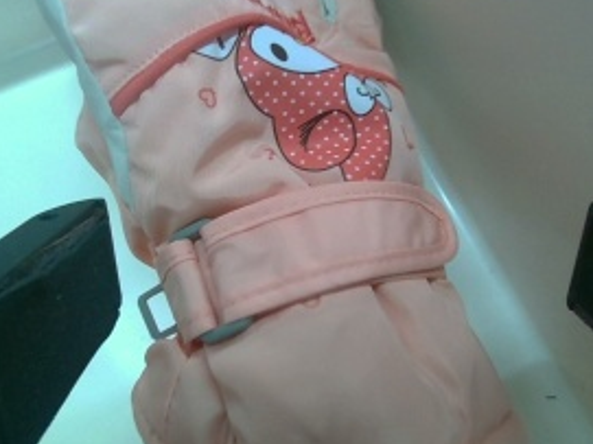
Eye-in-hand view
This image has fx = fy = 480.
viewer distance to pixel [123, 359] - 17.9cm
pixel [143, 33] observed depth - 10.3cm
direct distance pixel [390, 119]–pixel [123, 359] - 13.2cm
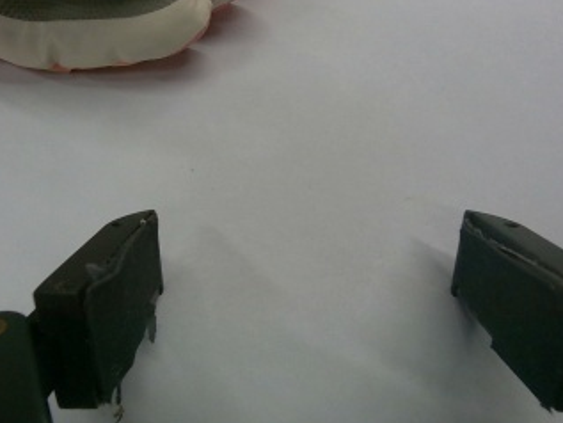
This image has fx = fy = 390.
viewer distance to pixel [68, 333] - 6.3cm
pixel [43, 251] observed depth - 12.1cm
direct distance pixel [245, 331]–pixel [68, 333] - 6.2cm
